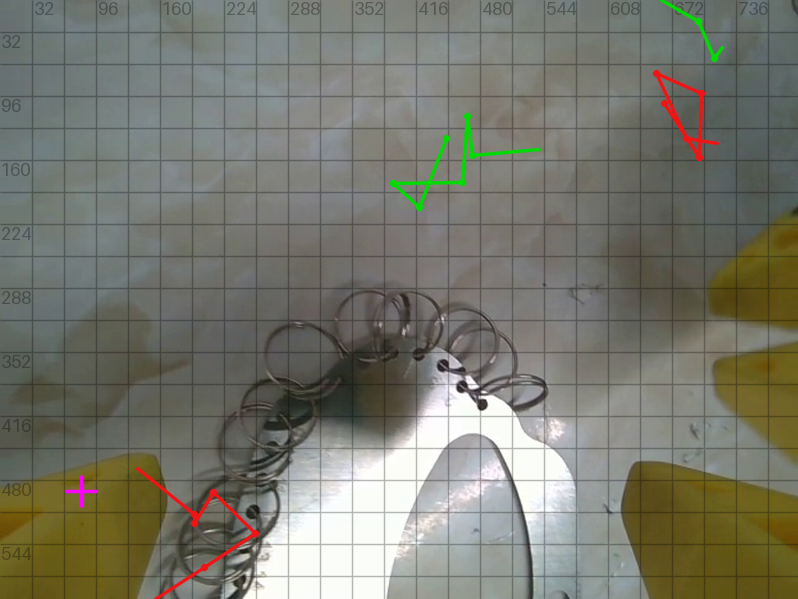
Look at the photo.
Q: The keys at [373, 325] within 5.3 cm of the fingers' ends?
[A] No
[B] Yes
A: [A]
